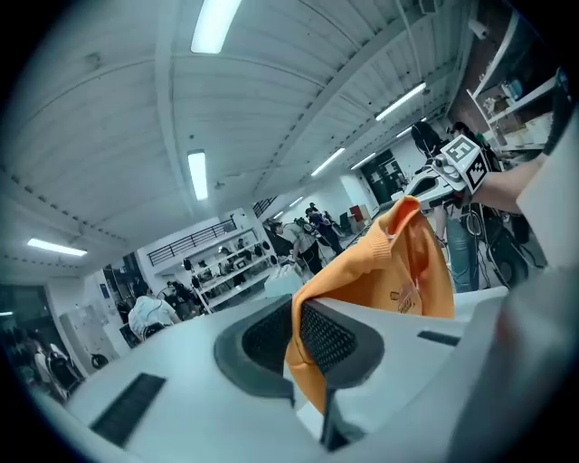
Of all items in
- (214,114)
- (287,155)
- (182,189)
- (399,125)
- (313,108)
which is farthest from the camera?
(399,125)

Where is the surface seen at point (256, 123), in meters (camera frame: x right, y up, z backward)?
(-0.518, 1.504, -1.629)

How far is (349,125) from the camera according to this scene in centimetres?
262.2

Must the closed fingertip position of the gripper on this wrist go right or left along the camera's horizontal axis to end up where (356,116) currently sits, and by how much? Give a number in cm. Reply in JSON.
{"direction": "right", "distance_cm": 140.1}

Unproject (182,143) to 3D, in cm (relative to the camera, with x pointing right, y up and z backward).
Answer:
(-136.4, 105.7, -124.6)

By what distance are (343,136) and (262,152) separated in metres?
2.22

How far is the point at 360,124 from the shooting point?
271.8 cm

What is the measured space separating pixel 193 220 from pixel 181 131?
9.351 ft

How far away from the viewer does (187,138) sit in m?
1.24

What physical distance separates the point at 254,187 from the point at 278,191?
92.1cm

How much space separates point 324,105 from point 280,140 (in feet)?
3.38

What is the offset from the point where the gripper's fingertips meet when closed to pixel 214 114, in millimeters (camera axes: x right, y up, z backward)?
(-897, 1361, -1047)

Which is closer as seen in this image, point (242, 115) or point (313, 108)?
point (242, 115)

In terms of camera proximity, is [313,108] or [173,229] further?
[173,229]

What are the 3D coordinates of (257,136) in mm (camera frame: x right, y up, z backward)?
(-564, 1478, -1895)

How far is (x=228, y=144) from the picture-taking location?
1750 mm

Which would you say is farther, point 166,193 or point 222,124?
point 166,193

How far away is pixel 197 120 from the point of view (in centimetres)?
110.3

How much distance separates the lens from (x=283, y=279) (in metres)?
2.37

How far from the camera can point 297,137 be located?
2137 millimetres

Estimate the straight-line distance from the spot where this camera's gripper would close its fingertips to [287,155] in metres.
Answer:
2.90

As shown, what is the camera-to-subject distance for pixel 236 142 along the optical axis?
180.2 centimetres

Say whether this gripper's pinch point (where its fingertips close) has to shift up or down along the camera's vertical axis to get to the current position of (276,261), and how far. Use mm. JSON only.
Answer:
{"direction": "down", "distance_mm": 802}

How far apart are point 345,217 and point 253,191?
339.9cm

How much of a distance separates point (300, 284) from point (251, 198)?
9.835 ft

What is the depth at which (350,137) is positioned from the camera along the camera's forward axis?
318.2 centimetres

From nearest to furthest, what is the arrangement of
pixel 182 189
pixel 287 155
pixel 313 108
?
pixel 313 108
pixel 182 189
pixel 287 155
